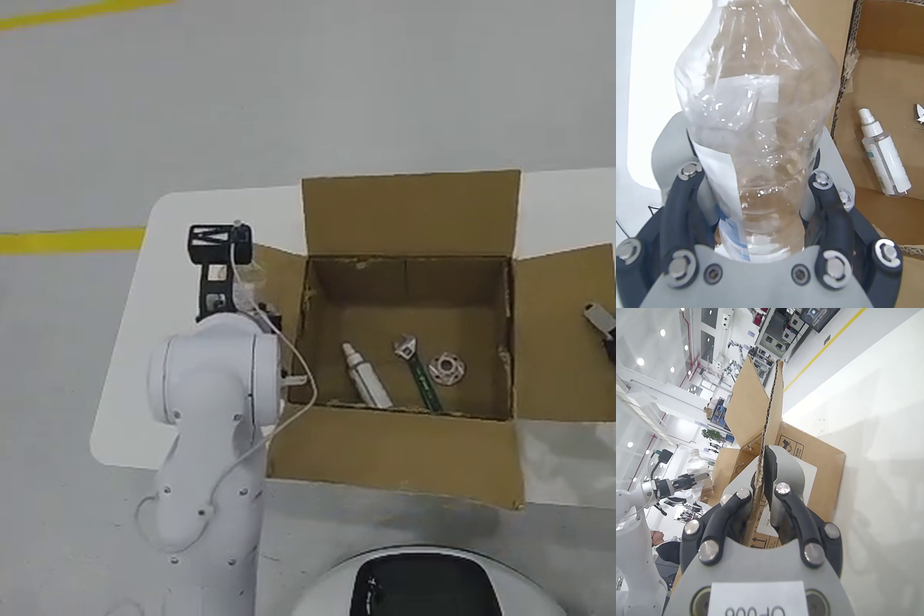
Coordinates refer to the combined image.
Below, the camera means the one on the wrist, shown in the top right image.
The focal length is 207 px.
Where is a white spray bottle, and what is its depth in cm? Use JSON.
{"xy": [885, 154], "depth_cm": 29.1}
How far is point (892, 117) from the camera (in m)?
0.316
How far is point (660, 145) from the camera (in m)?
0.108
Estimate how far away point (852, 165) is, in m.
0.338
